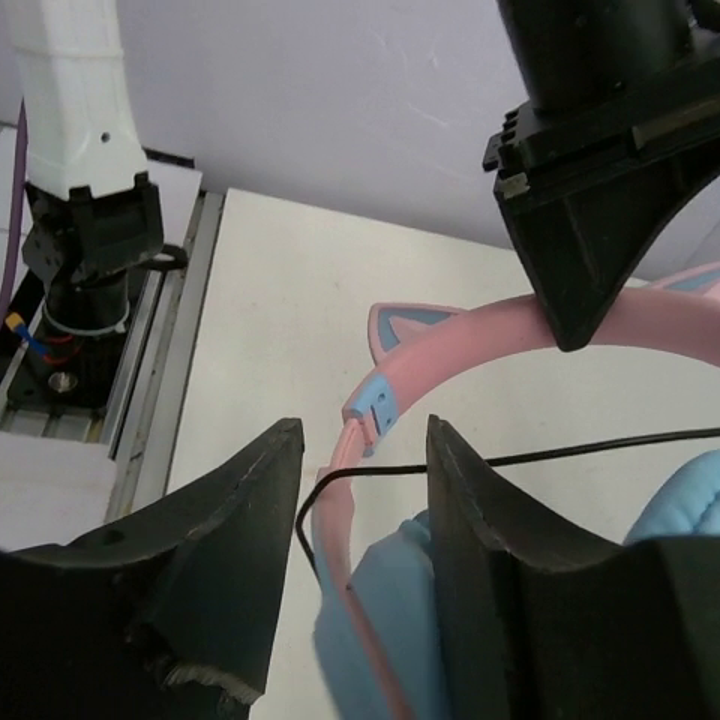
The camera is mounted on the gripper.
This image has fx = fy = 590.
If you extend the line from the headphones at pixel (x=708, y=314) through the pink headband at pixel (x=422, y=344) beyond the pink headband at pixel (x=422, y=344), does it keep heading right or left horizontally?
Left

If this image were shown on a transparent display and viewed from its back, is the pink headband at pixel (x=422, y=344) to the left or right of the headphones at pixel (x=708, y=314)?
Right

